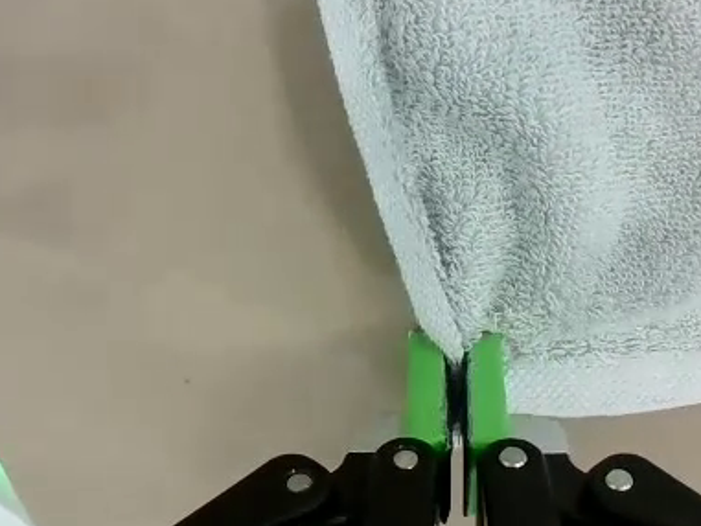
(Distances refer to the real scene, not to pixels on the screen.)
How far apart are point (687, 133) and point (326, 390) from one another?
0.107 m

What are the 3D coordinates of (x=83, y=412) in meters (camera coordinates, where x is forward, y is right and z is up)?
(0.186, -0.080, -0.045)

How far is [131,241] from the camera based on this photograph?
0.514ft

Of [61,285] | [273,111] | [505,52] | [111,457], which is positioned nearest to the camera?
[505,52]

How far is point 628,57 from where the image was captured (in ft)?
0.378

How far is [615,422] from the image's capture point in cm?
16.1

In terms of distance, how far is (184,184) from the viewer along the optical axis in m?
0.148

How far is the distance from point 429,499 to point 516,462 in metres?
0.017

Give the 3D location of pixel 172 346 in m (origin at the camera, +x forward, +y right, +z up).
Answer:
(0.170, -0.047, -0.022)

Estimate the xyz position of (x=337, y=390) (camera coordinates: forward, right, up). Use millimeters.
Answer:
(171, -4, -33)

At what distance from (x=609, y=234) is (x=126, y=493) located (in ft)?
0.547

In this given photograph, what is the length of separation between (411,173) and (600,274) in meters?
0.046

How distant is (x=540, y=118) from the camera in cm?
12.1

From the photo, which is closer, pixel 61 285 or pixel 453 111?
pixel 453 111

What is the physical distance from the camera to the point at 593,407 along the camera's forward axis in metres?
0.151

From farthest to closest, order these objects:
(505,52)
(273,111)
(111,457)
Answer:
(111,457)
(273,111)
(505,52)

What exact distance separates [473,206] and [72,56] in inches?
3.71

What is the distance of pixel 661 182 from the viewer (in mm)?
125

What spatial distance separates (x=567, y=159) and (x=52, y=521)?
0.212 m

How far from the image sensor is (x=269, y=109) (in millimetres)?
138

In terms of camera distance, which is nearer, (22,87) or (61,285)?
(22,87)

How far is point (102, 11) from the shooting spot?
0.431 ft

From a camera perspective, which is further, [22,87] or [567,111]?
[22,87]
